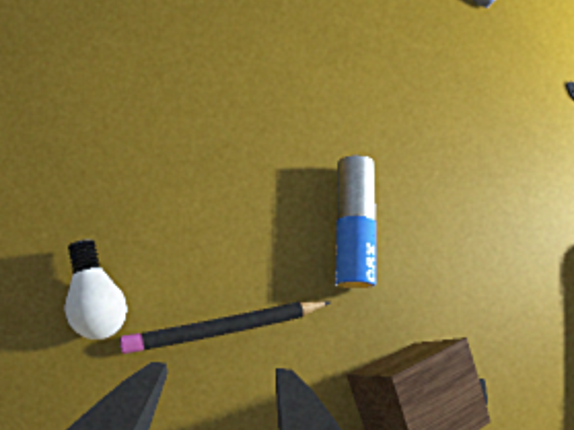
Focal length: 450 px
Query: Tell me the distance from the viewpoint to pixel x=387, y=124.
1) 0.287 m 2) 0.193 m
Result: 1
Query: Which is the closer of the two, the bulb at pixel x=91, y=295 or the battery at pixel x=354, y=223?
1) the battery 2) the bulb
Result: 2
Query: What's the distance to pixel x=297, y=262 from the camera position?
1) 0.113 m 2) 0.239 m
Result: 2
Query: How far is the cube at pixel x=420, y=400 from me, looking through this camera?
1) 0.056 m 2) 0.103 m 3) 0.188 m 4) 0.031 m
Result: 3
